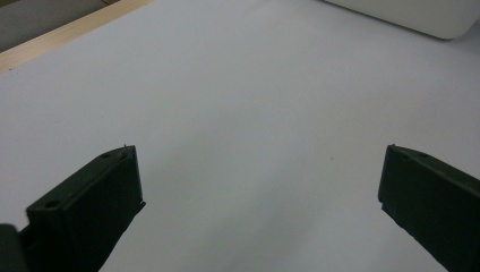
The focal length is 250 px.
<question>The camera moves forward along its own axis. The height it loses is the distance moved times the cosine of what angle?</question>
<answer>approximately 36 deg</answer>
